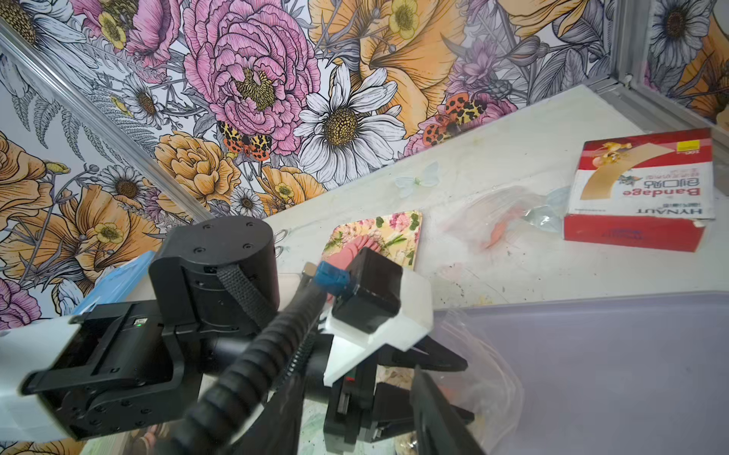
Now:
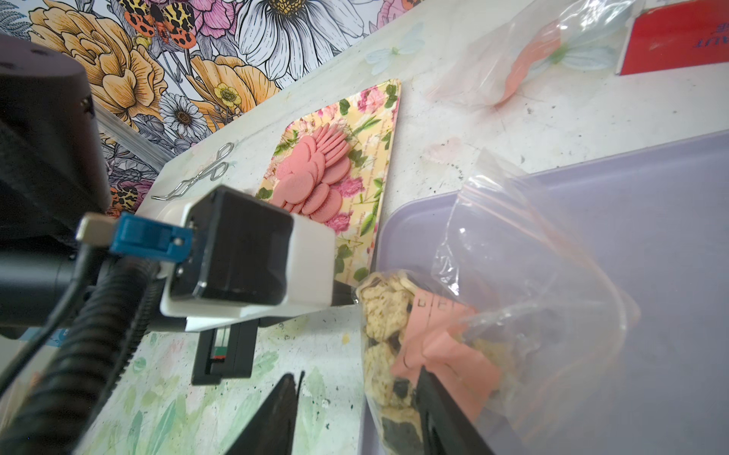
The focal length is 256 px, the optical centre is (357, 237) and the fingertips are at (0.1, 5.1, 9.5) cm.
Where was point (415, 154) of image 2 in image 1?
[430, 270]
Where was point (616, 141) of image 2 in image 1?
[561, 288]
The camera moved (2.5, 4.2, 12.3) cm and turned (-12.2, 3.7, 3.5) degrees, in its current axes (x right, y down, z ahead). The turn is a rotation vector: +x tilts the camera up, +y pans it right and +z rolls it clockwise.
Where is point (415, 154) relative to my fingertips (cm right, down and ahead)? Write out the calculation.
In image 1: (430, 270)
Lens distortion: small, but non-square pixels can throw off triangulation
Depth ≈ 28.1 cm
Right of the camera ≈ 6.3 cm
Down from the camera ≈ -8.5 cm
From the fingertips = (right, down, depth) - fingertips = (6.3, -8.5, 28.1) - (0.1, 5.1, 9.5) = (6.2, -13.6, 18.6) cm
If I closed now, would that point be between the fingertips? no
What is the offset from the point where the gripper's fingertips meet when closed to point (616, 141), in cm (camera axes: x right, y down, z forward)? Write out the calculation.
In image 1: (561, 288)
Lens distortion: small
Without the rotation = (561, 288) rotated by (12.2, -3.7, -3.5) degrees = (534, 221)
Disparity in x = 534 - 616 = -82 px
Pixels from centre = 534 - 357 = 177 px
Depth = (focal length × move right - pixels from centre × move ahead) / disparity = (256 × 2.5 - 177 × 12.3) / (-82) = (640 - 2177.1) / (-82) = -1537.1 / (-82) = 18.7 cm
Right of the camera ≈ 19.0 cm
Down from the camera ≈ -6.6 cm
From the fingertips = (right, down, depth) - fingertips = (19.0, -6.6, 18.7) - (0.1, 5.1, 9.5) = (18.9, -11.7, 9.2) cm
If I closed now, would that point be between the fingertips? no
